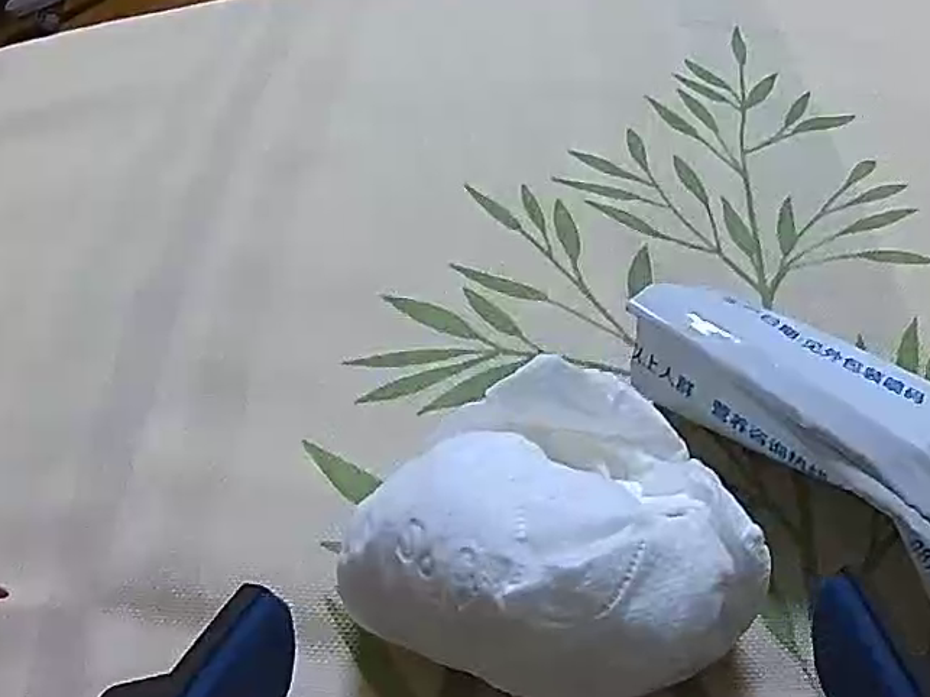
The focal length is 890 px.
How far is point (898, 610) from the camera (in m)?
0.13
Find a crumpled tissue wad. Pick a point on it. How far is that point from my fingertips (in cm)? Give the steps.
Where the fingertips would meet: at (541, 597), depth: about 13.1 cm
Crumpled tissue wad: at (551, 571), depth: about 10.6 cm
Ahead = object depth - fingertip depth = 10.6 - 13.1 = -2.5 cm
Right of the fingertips: about 0.1 cm
Down from the fingertips: about -1.0 cm
Straight-line distance = sqrt(ahead^2 + right^2 + down^2) = sqrt((-2.5)^2 + 0.1^2 + (-1.0)^2) = 2.7 cm
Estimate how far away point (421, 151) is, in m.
0.22
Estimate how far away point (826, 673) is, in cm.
11.2
